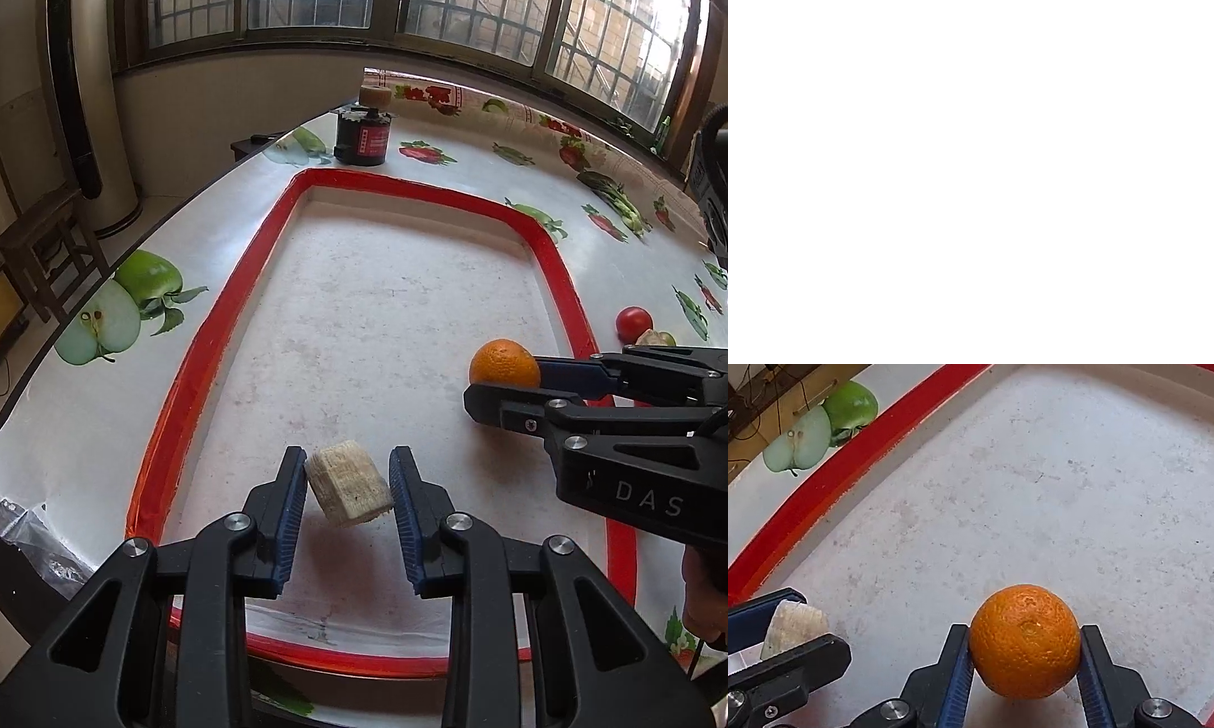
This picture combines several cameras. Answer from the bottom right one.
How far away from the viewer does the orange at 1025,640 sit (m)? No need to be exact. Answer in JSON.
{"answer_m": 0.11}

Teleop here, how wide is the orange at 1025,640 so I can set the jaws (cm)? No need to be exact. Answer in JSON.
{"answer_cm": 3}

